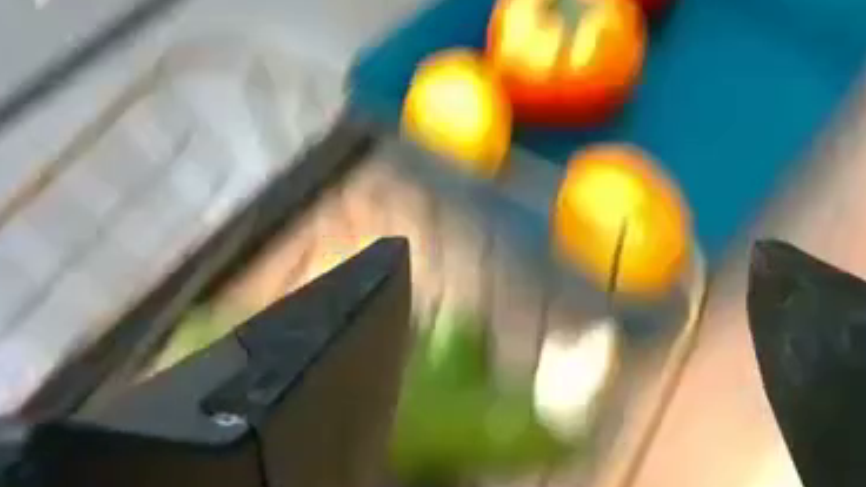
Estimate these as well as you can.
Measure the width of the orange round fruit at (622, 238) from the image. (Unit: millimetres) 59mm
